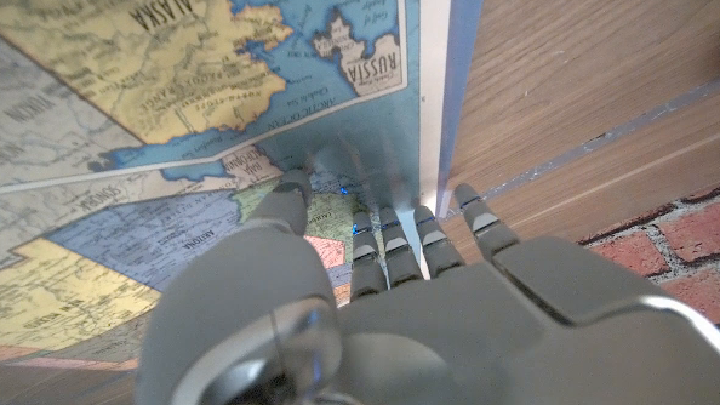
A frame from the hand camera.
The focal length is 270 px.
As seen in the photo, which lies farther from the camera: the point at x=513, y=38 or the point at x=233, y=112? The point at x=513, y=38.
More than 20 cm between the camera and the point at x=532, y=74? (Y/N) N.
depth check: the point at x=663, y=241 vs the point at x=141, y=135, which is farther The point at x=663, y=241.
